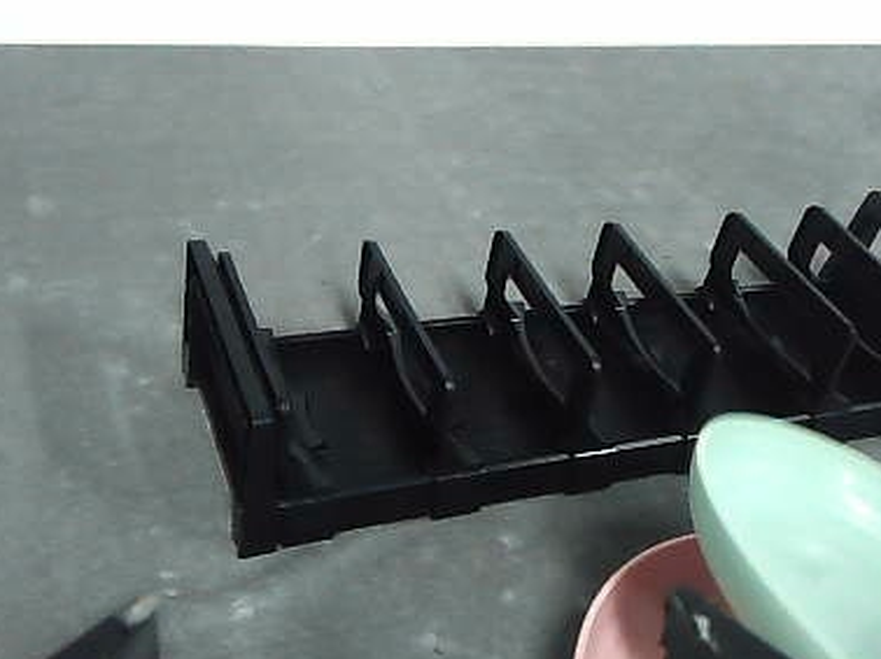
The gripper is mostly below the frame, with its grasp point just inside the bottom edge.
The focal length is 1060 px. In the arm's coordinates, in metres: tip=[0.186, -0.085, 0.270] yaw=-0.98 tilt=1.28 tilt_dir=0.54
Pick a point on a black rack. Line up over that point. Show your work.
Black rack: at (581, 362)
Where the gripper would land: below the picture
Error right in the picture ≈ 0.099 m
Error up in the picture ≈ 0.288 m
Picture right, in the arm's axes = (cos(yaw), sin(yaw)) = (cos(-0.98), sin(-0.98)) = (0.557, -0.830)
Picture up, in the arm's axes = (-sin(yaw), cos(yaw)) = (0.830, 0.557)
Move = error right × picture right + error up × picture up = 0.099 × (0.557, -0.830) + 0.288 × (0.830, 0.557) = (0.294, 0.078) m
Goal = tip + move = (0.186, -0.085) + (0.294, 0.078) = (0.480, -0.007) m
Distance to move = √(0.294² + 0.078²) = 0.304 m
Lined up to begin with (within 0.02 m)? 0.304 ≥ 0.02, so no
